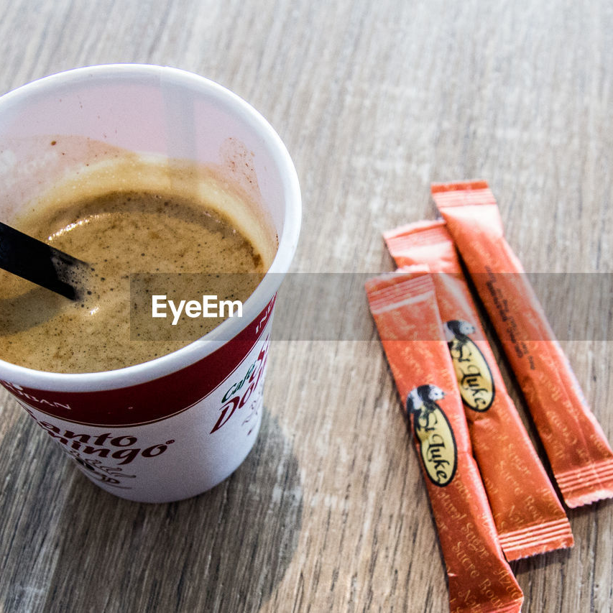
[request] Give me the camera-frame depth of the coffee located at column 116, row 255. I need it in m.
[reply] 0.22 m
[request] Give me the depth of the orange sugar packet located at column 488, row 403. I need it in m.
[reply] 0.24 m
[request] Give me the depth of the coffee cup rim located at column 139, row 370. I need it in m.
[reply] 0.17 m
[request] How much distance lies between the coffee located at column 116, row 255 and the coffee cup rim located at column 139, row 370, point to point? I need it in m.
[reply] 0.06 m
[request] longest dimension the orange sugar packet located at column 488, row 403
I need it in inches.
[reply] 3 in
